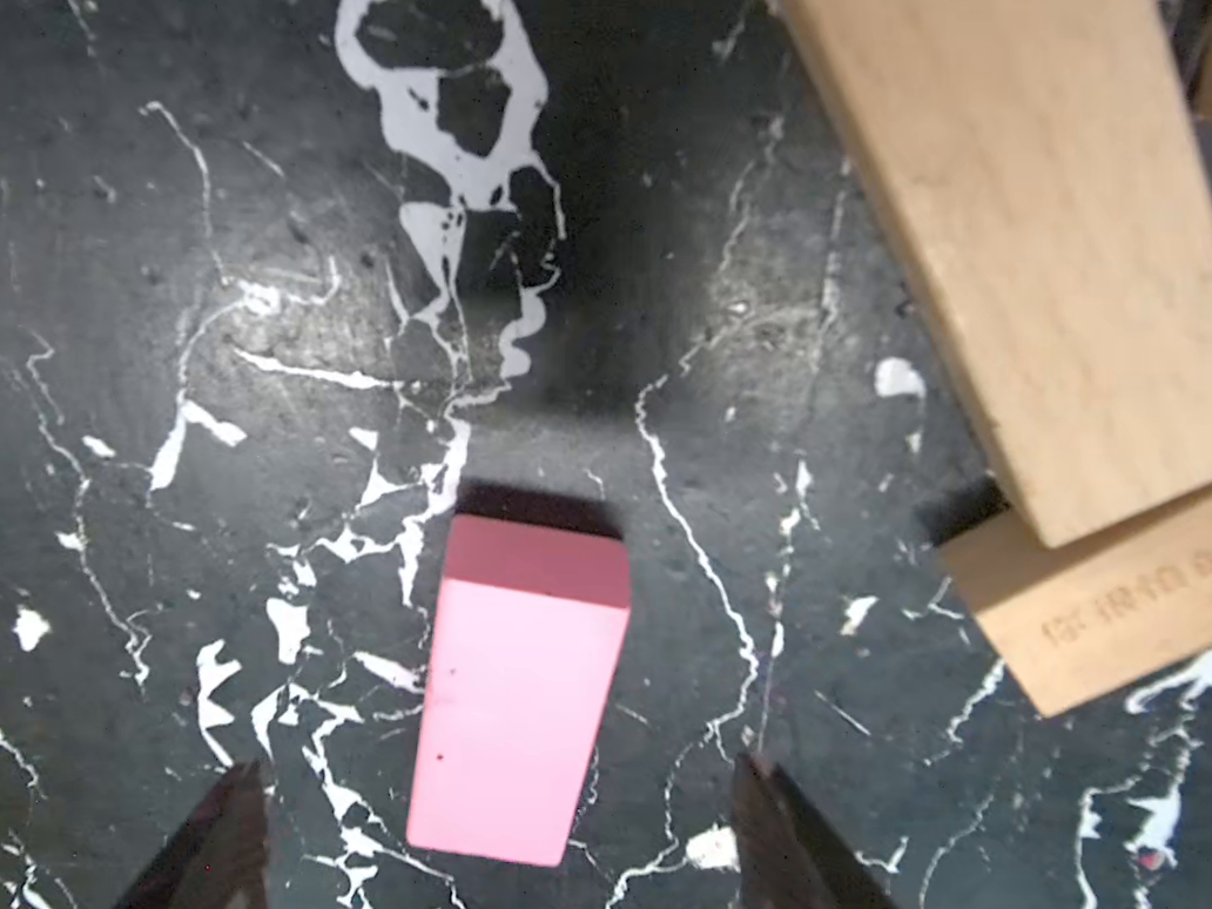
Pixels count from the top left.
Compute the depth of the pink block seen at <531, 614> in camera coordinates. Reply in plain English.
The distance from the camera to the pink block seen at <531, 614> is 11.7 centimeters.

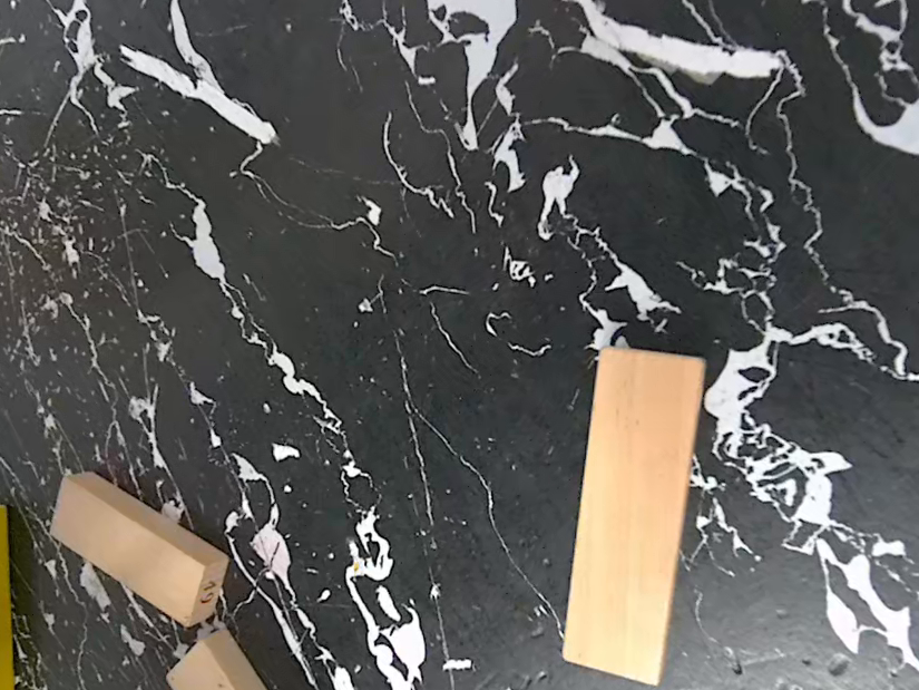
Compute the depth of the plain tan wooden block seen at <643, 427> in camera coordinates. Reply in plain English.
The distance from the camera to the plain tan wooden block seen at <643, 427> is 21.5 centimeters.

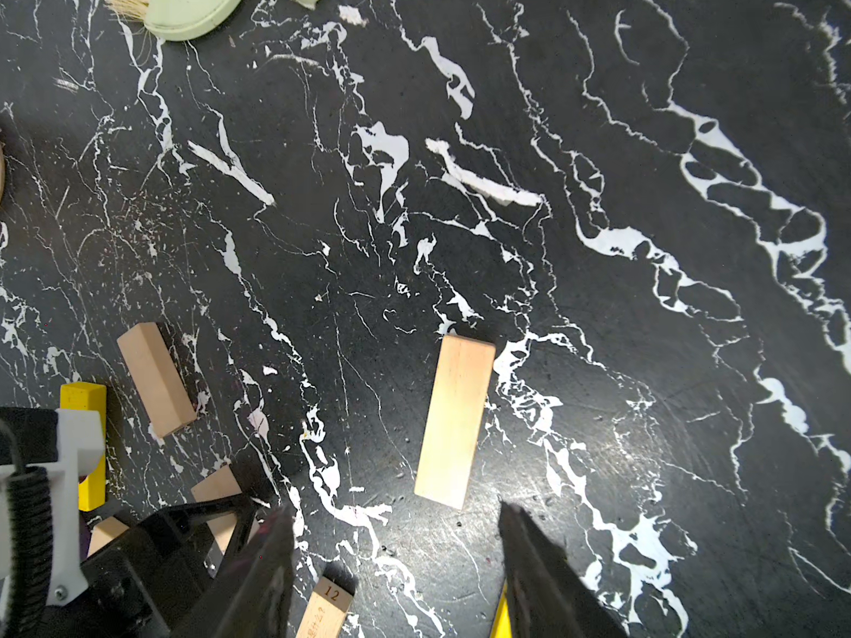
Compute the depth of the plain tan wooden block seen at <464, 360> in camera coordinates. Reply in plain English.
The distance from the camera to the plain tan wooden block seen at <464, 360> is 20.3 centimeters.

